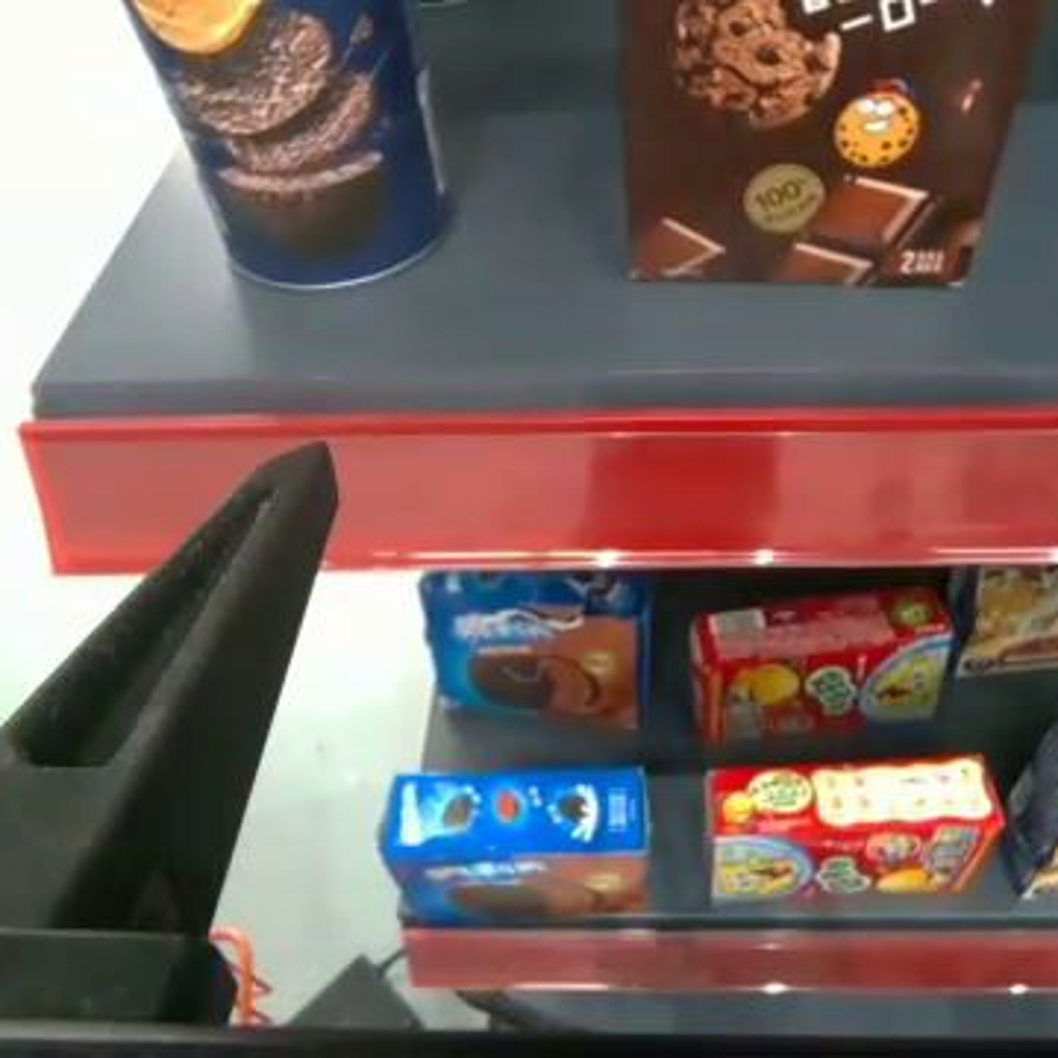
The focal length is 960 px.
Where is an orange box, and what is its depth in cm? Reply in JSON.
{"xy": [877, 824], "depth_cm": 46.2}
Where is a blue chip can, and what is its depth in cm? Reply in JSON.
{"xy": [295, 74], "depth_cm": 21.0}
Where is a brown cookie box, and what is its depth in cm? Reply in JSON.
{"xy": [753, 207], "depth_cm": 22.6}
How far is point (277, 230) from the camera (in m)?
0.238
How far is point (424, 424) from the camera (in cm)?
22.4
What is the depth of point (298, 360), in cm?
23.2
